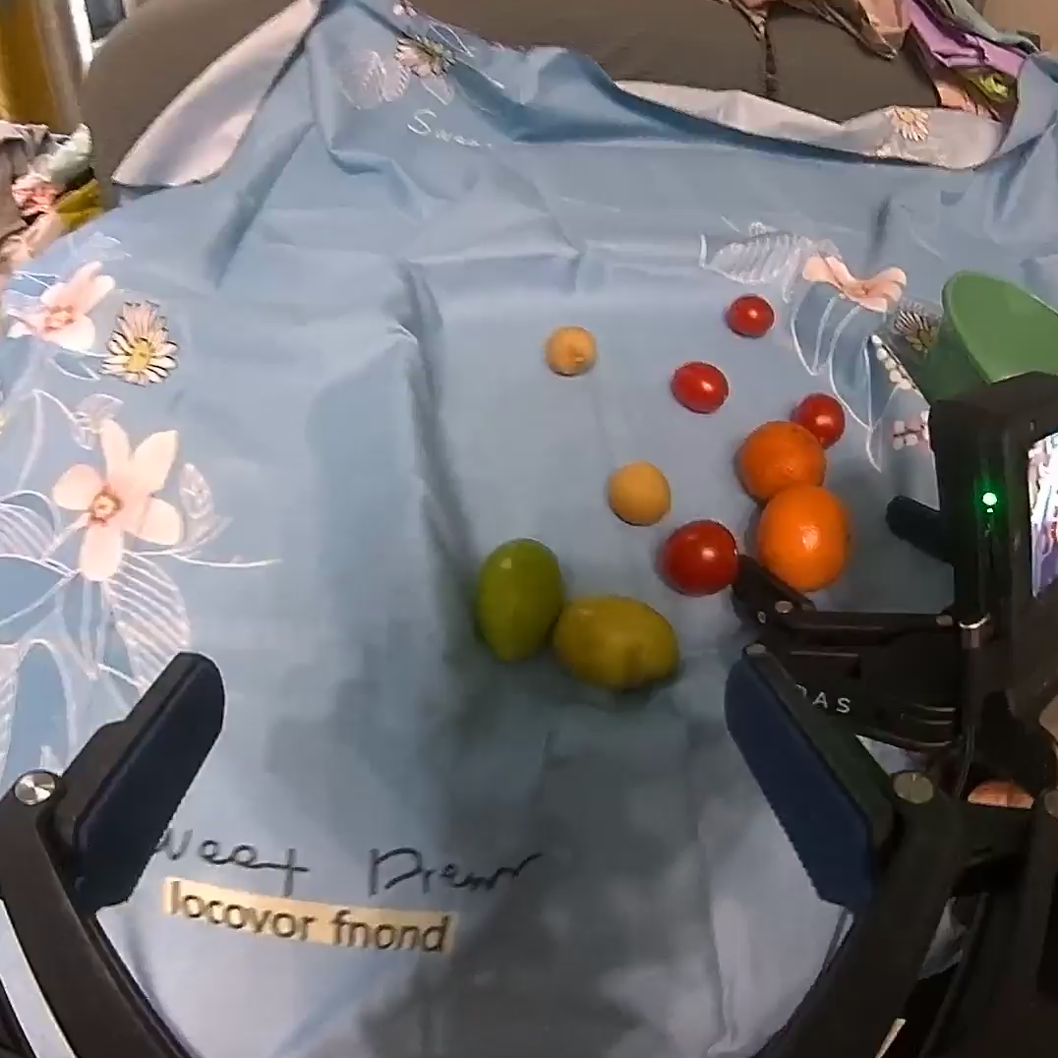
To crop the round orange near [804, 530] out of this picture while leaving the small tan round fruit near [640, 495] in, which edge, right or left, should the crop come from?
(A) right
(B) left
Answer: (A) right
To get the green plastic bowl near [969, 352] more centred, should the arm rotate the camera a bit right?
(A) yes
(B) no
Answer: (A) yes
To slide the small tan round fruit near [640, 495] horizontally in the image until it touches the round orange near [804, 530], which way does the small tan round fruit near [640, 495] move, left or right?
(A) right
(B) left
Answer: (A) right
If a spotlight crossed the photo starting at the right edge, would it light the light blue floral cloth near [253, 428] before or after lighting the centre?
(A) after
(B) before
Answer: (A) after
